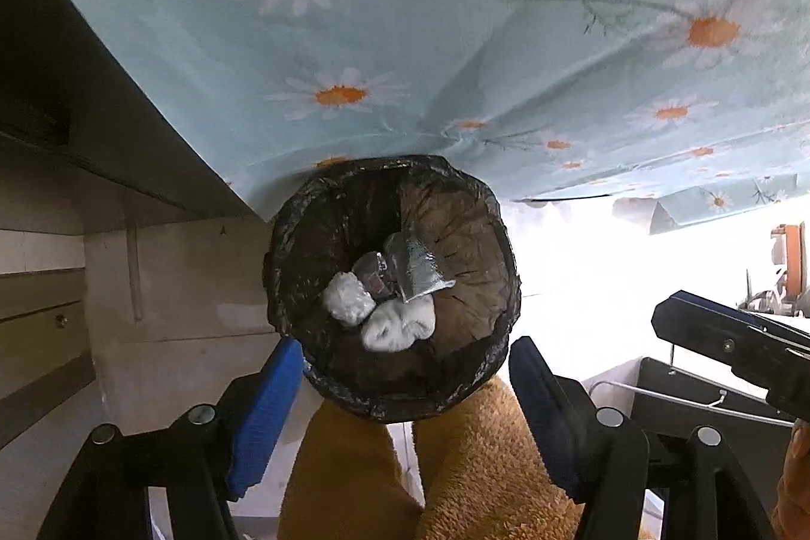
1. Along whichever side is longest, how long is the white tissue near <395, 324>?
Roughly 8.4 cm
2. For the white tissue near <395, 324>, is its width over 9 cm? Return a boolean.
False
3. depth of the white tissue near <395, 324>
Roughly 40.3 cm
